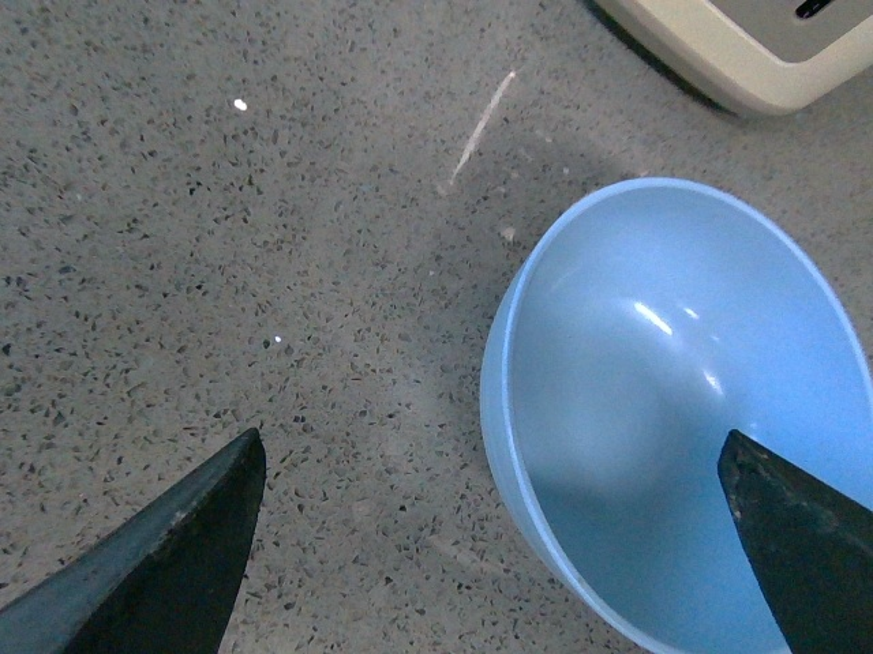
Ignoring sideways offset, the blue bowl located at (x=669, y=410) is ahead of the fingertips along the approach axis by 4 inches.
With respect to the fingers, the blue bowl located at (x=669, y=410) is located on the right.
